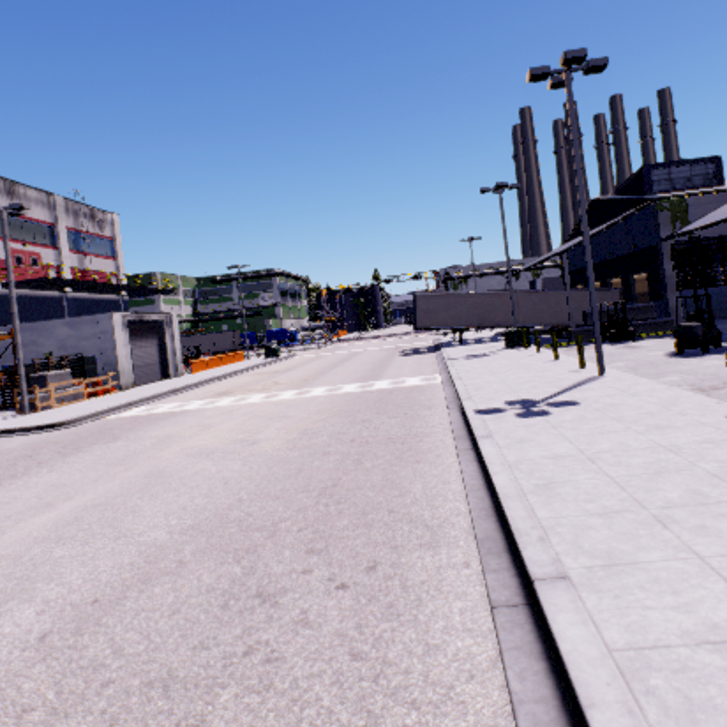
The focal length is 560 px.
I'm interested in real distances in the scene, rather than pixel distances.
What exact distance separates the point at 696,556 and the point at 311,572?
4044mm

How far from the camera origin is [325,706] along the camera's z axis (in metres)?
4.45

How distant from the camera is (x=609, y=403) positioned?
513 inches

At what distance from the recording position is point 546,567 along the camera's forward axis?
5.47m

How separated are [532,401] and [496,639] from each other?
1023cm

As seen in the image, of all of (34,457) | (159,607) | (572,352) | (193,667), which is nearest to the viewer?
(193,667)

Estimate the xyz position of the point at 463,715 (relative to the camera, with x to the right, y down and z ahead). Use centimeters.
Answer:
(71, 244, 413)

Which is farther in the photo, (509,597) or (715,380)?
(715,380)

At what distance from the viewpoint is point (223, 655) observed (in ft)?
17.5

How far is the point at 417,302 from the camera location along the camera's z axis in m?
42.6

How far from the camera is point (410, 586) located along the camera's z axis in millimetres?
6114

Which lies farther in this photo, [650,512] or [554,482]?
[554,482]

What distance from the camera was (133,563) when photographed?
7.84 meters

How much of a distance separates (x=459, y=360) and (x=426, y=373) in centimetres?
247

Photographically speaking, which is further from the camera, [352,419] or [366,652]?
[352,419]

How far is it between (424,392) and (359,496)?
37.8 ft

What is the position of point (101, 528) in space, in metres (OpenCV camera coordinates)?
(-4.17, 2.61, 9.56)

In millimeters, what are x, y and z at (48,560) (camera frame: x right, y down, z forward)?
(-4380, 2718, 8418)

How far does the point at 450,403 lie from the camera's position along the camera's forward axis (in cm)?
1710

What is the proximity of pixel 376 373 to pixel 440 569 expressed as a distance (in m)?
24.1

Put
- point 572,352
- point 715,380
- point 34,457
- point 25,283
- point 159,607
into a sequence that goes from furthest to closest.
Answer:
point 25,283, point 572,352, point 34,457, point 715,380, point 159,607

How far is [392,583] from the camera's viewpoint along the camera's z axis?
6.25m

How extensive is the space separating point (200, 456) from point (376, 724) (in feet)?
35.9
